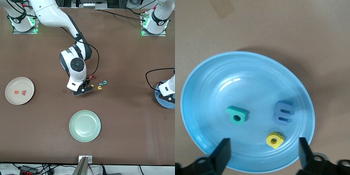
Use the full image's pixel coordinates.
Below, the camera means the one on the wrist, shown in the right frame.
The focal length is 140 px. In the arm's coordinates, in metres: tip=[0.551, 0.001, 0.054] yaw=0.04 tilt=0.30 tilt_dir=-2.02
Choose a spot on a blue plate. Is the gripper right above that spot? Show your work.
Blue plate: at (200, 84)
Spot straight below the gripper: (272, 117)
Error right in the picture ≈ -0.103 m
Error up in the picture ≈ 0.053 m
Picture right, in the arm's axes = (cos(yaw), sin(yaw)) = (cos(0.04), sin(0.04)) = (0.999, 0.040)
Picture up, in the arm's axes = (-sin(yaw), cos(yaw)) = (-0.040, 0.999)
Move = error right · picture right + error up · picture up = -0.103 · (0.999, 0.040) + 0.053 · (-0.040, 0.999) = (-0.105, 0.049) m
Goal = tip + move = (0.551, 0.001) + (-0.105, 0.049) = (0.446, 0.050) m
Length of the move = √((-0.105)² + 0.049²) = 0.116 m
Lined up (within 0.02 m)? 0.116 ≥ 0.02, so no
